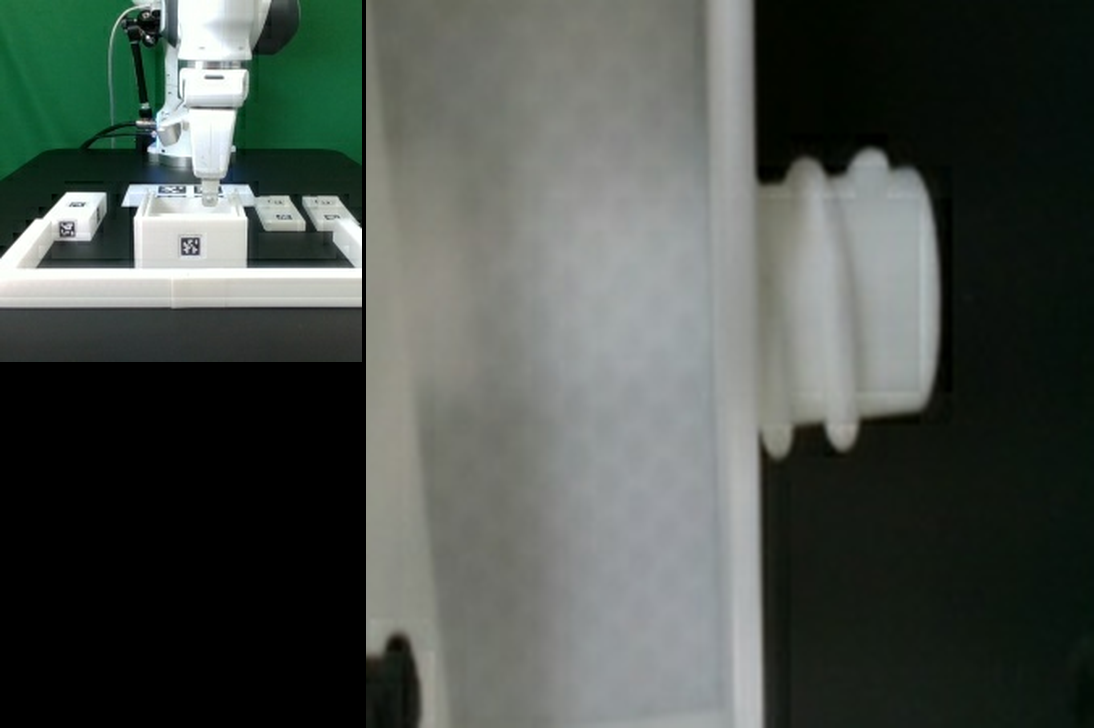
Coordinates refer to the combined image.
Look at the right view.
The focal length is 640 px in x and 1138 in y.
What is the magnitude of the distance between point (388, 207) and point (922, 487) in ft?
0.358

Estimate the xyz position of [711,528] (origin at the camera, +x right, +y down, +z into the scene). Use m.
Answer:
(-0.004, 0.019, 0.133)

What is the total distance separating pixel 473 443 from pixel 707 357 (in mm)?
48

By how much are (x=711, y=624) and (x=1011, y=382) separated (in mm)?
68

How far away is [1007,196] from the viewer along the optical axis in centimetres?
12.6

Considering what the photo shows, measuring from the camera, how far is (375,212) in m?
0.109

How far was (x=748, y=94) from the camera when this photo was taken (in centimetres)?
7.6

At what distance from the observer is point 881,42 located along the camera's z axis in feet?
0.390

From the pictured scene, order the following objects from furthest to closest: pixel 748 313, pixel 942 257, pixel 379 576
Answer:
pixel 942 257
pixel 379 576
pixel 748 313

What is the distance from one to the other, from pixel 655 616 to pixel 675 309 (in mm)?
39

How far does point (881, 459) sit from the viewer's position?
0.440 feet

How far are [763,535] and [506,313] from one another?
0.058 m

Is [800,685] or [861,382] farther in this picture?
[800,685]

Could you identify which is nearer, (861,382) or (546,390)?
(861,382)

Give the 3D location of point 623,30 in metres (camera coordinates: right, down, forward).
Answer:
(-0.019, -0.034, 0.113)

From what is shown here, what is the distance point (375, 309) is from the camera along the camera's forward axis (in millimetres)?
108

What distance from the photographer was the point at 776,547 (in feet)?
0.445

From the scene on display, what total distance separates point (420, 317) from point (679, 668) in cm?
6.7

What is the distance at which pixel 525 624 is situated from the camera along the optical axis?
13.3 centimetres

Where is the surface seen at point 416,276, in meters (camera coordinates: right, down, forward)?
(-0.059, -0.009, 0.118)

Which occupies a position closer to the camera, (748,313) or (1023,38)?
(748,313)

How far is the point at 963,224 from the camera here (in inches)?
4.98

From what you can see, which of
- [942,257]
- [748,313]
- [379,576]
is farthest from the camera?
[942,257]
